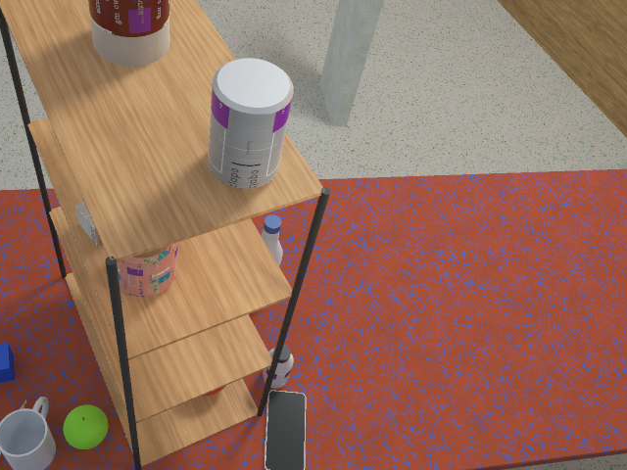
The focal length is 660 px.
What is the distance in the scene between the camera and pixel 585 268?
4.949ft

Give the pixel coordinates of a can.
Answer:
[248, 121]

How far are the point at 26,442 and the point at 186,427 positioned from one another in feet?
0.865

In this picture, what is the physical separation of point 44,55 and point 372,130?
2060mm

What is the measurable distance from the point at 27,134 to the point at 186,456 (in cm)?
58.6

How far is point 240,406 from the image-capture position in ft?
3.832

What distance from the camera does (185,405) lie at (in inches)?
45.30

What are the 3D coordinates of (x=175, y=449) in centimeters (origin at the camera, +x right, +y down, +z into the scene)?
(-23.4, 36.5, 110.3)

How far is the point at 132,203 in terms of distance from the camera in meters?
0.623

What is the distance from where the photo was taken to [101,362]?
1.169 metres

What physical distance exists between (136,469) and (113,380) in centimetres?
16.7

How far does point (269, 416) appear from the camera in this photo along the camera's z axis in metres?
1.165

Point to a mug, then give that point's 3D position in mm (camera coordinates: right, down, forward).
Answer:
(26, 437), at (-478, 338, 1071)

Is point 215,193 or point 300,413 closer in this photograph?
point 215,193

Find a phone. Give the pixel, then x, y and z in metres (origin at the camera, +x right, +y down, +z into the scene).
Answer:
(285, 431), at (-0.049, 0.346, 1.154)

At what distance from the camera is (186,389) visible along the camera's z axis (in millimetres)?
954

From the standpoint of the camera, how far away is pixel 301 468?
1121mm

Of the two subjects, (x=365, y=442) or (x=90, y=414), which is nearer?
(x=90, y=414)

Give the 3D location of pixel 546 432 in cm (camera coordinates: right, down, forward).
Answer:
(43.4, 36.9, 125.4)

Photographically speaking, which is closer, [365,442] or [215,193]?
[215,193]
